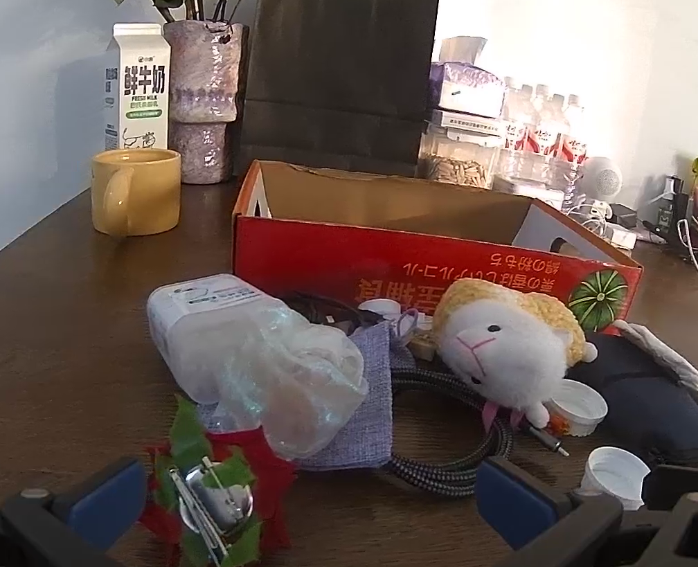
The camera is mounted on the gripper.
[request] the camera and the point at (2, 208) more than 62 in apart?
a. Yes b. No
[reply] b. No
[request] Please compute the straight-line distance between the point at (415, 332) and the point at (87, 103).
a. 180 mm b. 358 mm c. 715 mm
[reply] c. 715 mm
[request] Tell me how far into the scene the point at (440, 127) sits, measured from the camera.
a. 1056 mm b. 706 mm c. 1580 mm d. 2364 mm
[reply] b. 706 mm
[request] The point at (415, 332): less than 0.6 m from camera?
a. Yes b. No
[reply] a. Yes
